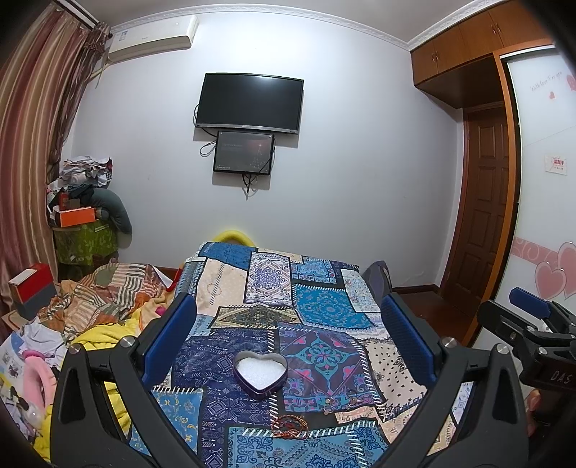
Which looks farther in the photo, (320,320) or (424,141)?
(424,141)

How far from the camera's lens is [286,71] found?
137.0 centimetres

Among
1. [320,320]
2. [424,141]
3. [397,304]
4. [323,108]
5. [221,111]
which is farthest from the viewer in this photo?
[424,141]

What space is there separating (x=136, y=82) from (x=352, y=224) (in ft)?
7.212

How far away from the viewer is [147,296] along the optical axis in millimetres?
831

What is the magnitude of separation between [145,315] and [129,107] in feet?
5.546

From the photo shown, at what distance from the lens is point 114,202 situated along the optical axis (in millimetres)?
1226

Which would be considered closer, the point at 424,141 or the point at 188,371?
the point at 188,371

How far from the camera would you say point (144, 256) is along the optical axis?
1.536 m

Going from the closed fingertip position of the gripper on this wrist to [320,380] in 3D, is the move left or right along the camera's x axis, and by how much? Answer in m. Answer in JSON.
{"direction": "right", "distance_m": 0.061}

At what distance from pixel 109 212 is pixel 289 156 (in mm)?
1403

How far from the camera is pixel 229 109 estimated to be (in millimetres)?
1329

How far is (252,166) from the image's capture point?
144.4cm

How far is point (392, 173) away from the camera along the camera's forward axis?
5.476 feet

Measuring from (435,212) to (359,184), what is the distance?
0.918 metres

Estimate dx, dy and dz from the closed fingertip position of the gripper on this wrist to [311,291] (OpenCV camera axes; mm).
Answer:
(85, 193, 690)

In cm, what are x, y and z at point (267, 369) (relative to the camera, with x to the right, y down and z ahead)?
(-4.0, 25.4, 35.1)

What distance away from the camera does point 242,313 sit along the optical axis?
0.593m

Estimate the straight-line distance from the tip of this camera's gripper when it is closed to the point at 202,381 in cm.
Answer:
33.6

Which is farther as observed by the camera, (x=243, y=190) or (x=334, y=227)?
(x=334, y=227)

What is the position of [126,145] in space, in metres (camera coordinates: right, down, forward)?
(-1.290, -0.685, 1.313)

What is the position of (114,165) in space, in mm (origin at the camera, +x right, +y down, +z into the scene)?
(-1417, -542, 1325)

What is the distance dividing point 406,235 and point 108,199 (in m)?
2.468

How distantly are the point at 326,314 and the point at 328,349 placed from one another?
0.888 ft

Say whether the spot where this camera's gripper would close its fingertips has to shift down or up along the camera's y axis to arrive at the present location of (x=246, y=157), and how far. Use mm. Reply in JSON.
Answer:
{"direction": "up", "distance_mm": 538}

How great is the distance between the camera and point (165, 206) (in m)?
1.482

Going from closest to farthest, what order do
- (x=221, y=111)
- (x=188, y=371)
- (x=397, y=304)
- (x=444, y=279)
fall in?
1. (x=397, y=304)
2. (x=188, y=371)
3. (x=221, y=111)
4. (x=444, y=279)
